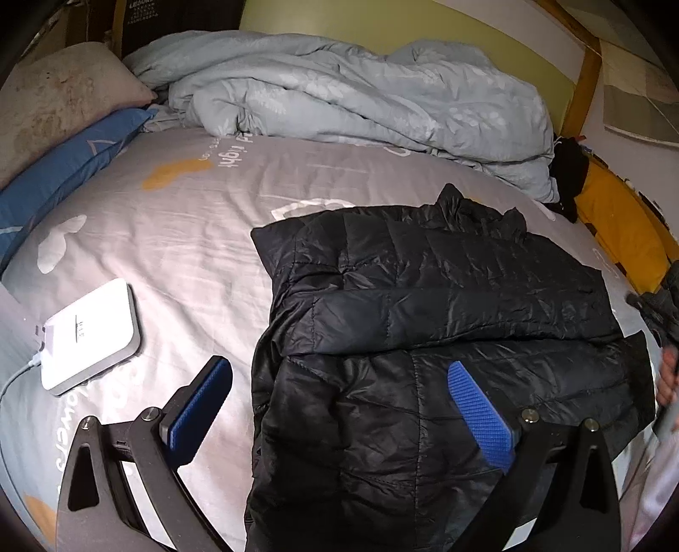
Q1. Depth check: is the point at (294, 334) in front of the point at (279, 129) from the camera's point of view?
A1. yes

Q2. How far away from the viewer does the point at (354, 211) sit?
A2. about 31.6 cm

Q3. How far back from the point at (293, 503) is the point at (149, 362) along the optical axis?
A3. about 7.0 cm

Q4. Is the camera closer to the point at (204, 117) than to the point at (335, 410)?
A4. no

Q5. Let me check the distance from the point at (294, 334) to the point at (149, 362).
A5. about 13.0 cm

Q6. Next, the distance between the point at (293, 503) and the point at (279, 129).
A6. about 60.3 cm

